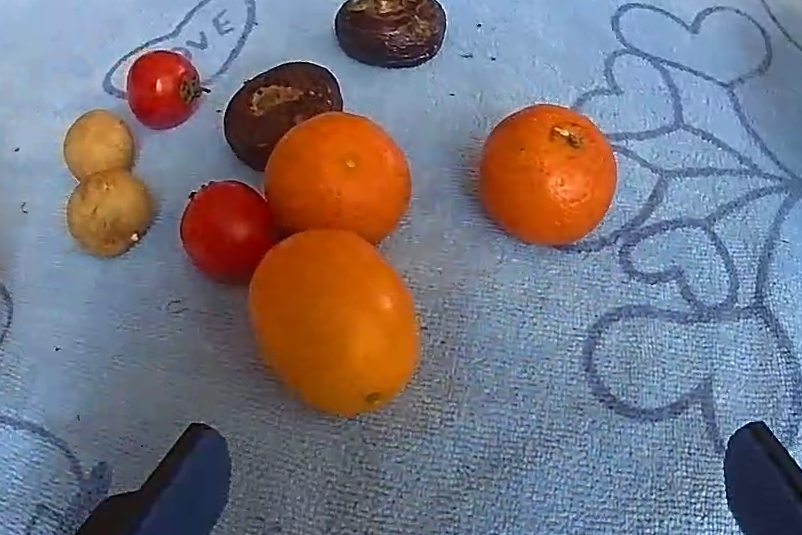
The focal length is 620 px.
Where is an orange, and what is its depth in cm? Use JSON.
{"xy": [329, 309], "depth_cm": 12.6}
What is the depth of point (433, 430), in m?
0.14
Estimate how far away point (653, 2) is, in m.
0.26
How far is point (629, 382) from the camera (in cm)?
14.8
